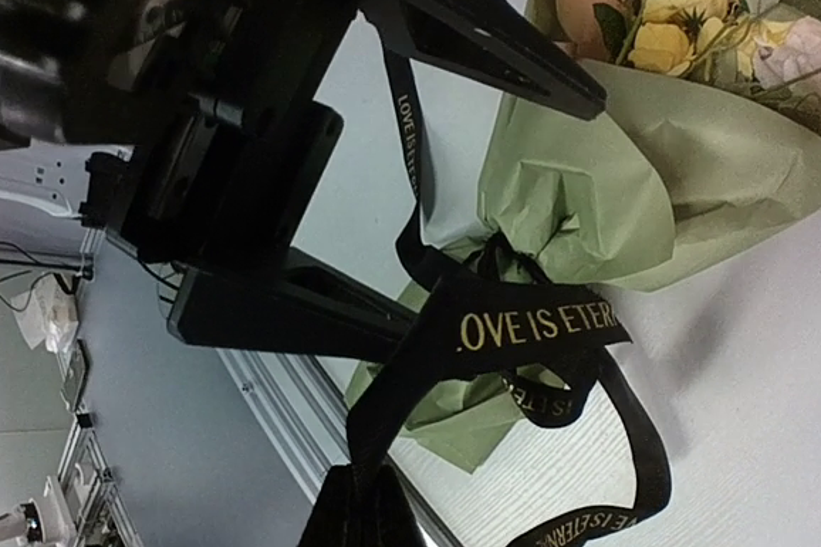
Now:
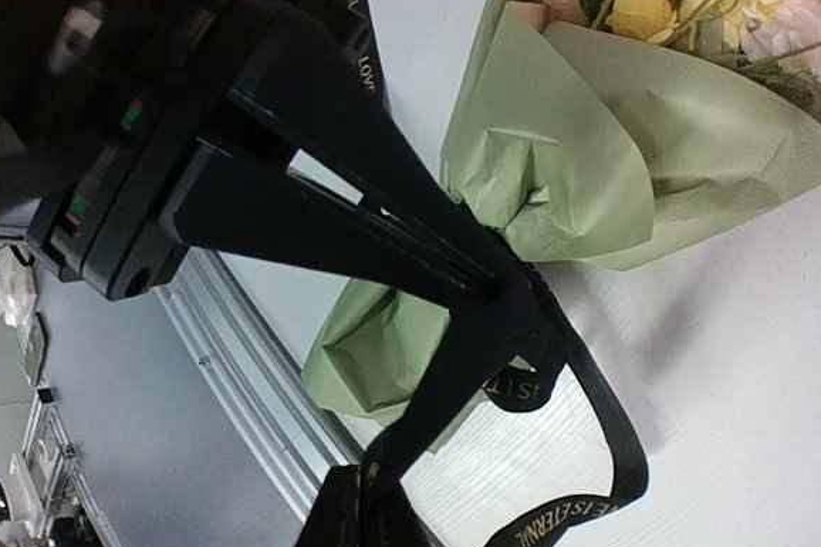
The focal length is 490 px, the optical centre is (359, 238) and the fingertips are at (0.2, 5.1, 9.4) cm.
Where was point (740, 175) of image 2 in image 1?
[756, 196]
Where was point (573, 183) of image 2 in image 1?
[600, 210]
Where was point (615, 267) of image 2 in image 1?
[642, 289]
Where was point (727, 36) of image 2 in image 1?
[741, 65]
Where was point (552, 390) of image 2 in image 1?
[583, 406]
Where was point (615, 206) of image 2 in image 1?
[639, 230]
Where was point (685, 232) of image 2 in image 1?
[706, 252]
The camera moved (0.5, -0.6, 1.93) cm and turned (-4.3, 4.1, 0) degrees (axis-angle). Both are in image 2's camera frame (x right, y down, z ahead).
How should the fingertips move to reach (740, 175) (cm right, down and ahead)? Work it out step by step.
In image 1: (756, 196)
Lens distortion: too large to triangulate
Depth ≈ 18.5 cm
Right of the camera ≈ 18.3 cm
Down from the camera ≈ -3.0 cm
From the fingertips = (right, down, depth) − fingertips = (18.3, -3.0, 18.5) − (0.2, 5.1, 9.4) = (18.1, -8.1, 9.1) cm
Between the fingers? no
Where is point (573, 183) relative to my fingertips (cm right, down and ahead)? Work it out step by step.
In image 1: (600, 210)
Lens distortion: too large to triangulate
Depth ≈ 21.0 cm
Right of the camera ≈ 9.8 cm
Down from the camera ≈ -2.5 cm
From the fingertips = (right, down, depth) − fingertips = (9.8, -2.5, 21.0) − (0.2, 5.1, 9.4) = (9.6, -7.6, 11.6) cm
Between the fingers? no
